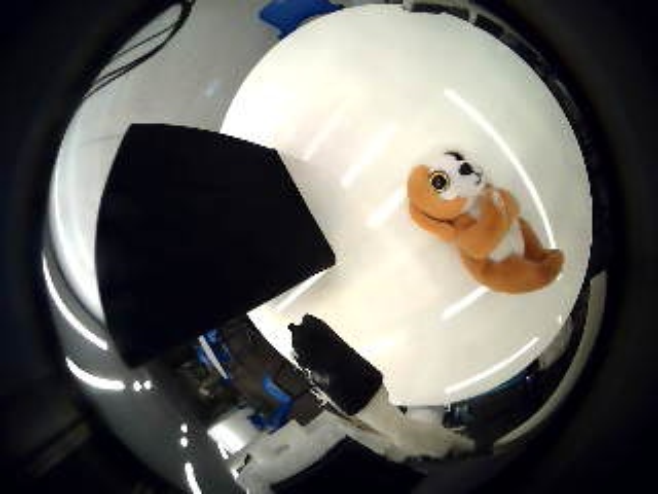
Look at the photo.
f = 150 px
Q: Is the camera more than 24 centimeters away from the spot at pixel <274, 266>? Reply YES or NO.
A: NO
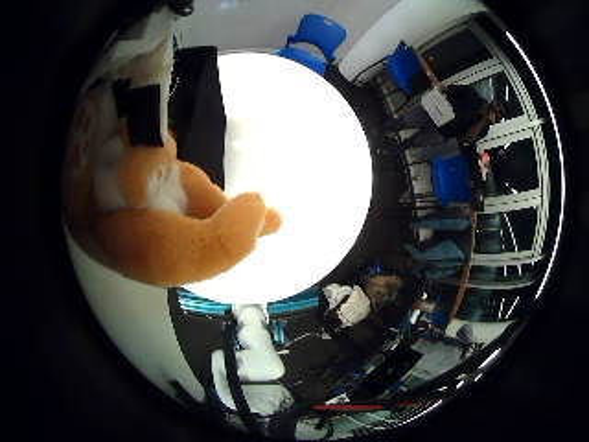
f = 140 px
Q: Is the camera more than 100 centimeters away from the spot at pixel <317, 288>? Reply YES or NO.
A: NO
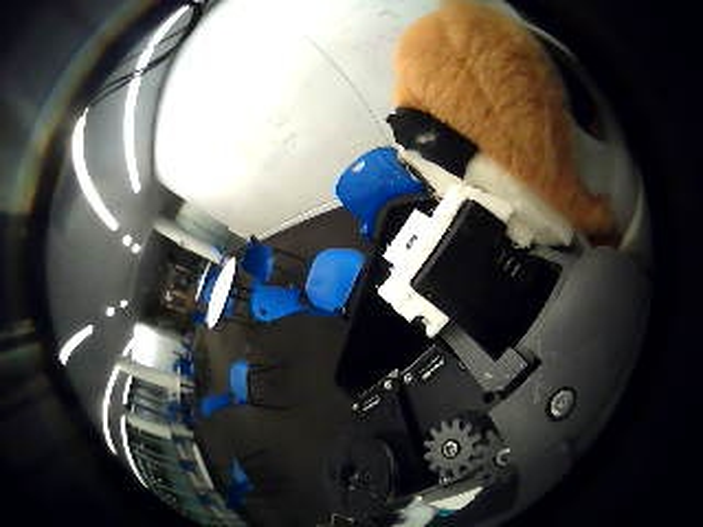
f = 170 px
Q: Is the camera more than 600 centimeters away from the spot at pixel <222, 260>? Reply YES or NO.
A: NO
